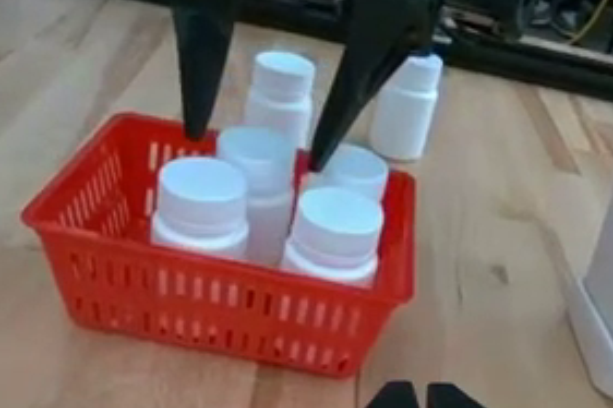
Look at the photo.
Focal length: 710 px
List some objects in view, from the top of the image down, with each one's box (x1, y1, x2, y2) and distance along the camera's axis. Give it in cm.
- red plastic basket: [22, 113, 414, 377], 32.4 cm
- white plastic bottle: [216, 127, 297, 266], 31.1 cm
- white plastic bottle: [151, 157, 249, 260], 27.7 cm
- white plastic bottle: [281, 185, 384, 288], 27.8 cm

